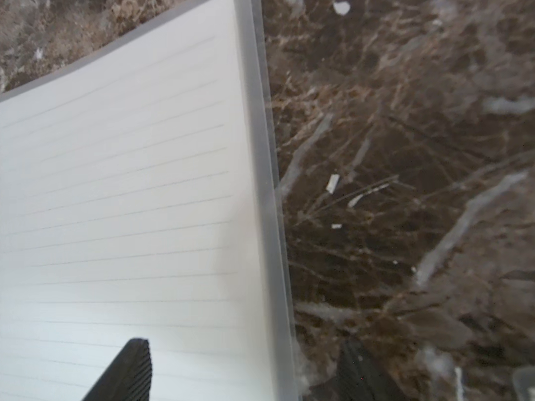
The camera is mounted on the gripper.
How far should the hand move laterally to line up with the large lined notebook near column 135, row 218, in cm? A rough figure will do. Looks like 5cm left.
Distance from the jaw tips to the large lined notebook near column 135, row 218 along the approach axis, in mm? About 67mm.
